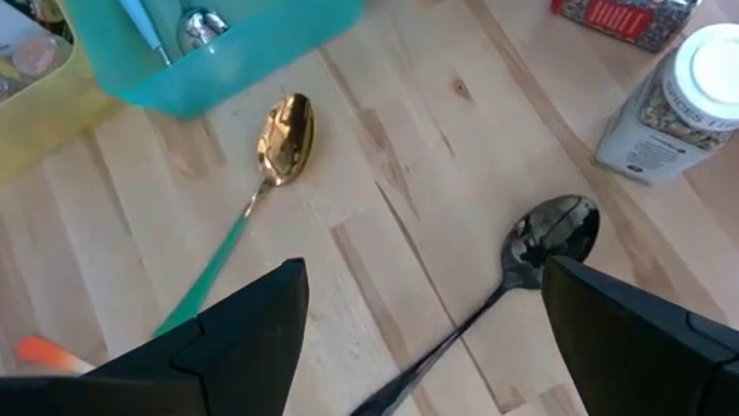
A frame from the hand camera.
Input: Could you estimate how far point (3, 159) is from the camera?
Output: approx. 33.8 centimetres
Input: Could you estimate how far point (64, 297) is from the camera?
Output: approx. 33.6 centimetres
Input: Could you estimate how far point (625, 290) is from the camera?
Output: approx. 8.3 centimetres
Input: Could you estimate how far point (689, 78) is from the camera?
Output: approx. 18.4 centimetres
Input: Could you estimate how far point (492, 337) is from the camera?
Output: approx. 27.9 centimetres
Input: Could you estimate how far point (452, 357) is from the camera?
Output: approx. 28.1 centimetres
